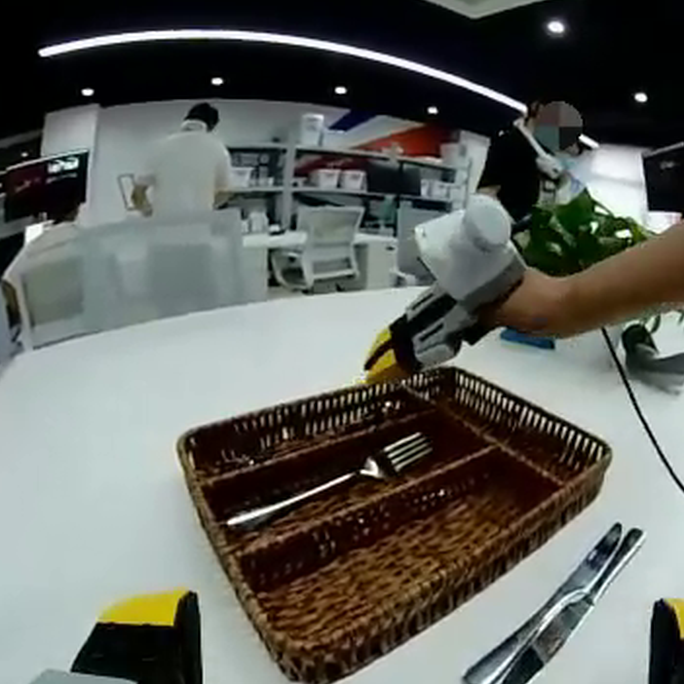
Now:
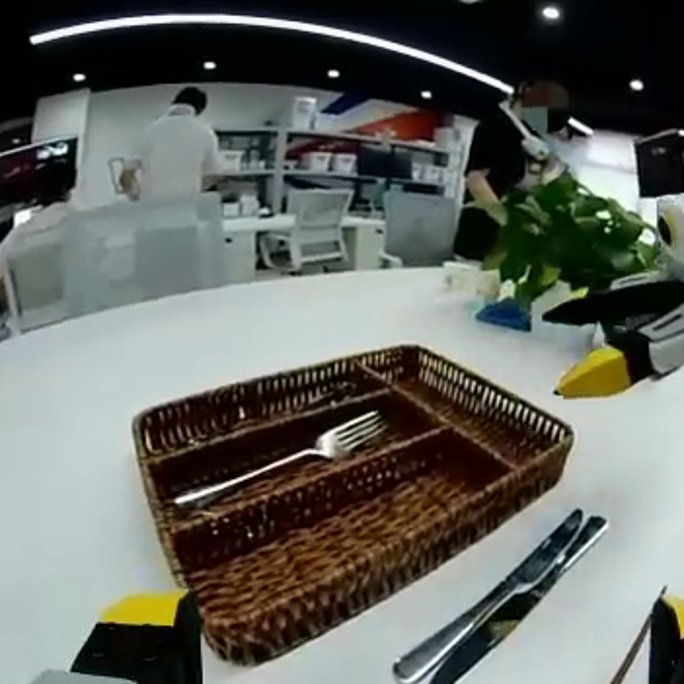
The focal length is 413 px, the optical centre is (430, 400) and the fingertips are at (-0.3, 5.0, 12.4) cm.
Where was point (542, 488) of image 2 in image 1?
[584, 503]
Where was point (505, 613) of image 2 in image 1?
[560, 623]
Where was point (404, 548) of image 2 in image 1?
[470, 564]
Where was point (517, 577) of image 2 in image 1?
[567, 589]
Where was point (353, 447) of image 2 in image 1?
[402, 467]
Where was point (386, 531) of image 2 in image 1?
[443, 548]
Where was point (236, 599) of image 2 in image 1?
[301, 620]
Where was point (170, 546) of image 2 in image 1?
[236, 570]
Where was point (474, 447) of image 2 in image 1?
[521, 465]
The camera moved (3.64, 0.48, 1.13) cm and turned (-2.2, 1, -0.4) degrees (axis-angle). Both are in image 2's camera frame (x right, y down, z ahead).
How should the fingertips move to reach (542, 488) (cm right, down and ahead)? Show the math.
Same point in image 1: (584, 503)
Lens distortion: too large to triangulate
Depth by eye ≈ 35.7 cm
Right of the camera ≈ 10.2 cm
Down from the camera ≈ 7.9 cm
From the fingertips = (right, down, depth) - fingertips = (10.2, 7.9, 35.7) - (-0.3, 5.0, 12.4) = (10.5, 2.9, 23.3) cm
Between the fingers? no
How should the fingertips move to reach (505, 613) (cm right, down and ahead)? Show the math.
Same point in image 1: (560, 623)
Lens distortion: too large to triangulate
Depth by eye ≈ 24.8 cm
Right of the camera ≈ 5.1 cm
Down from the camera ≈ 14.4 cm
From the fingertips = (right, down, depth) - fingertips = (5.1, 14.4, 24.8) - (-0.3, 5.0, 12.4) = (5.4, 9.4, 12.4) cm
Between the fingers? no
